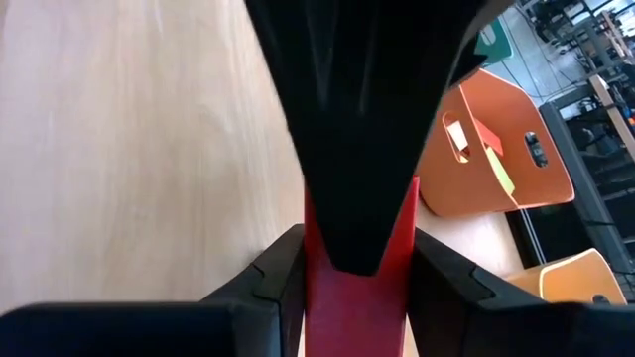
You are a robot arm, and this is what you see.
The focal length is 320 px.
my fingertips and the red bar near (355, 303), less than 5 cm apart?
yes
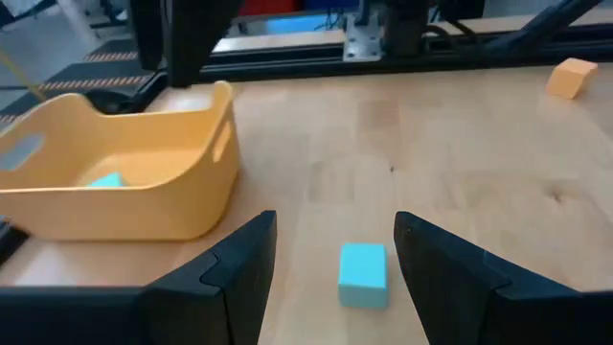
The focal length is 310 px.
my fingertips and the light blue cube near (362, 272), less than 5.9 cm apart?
no
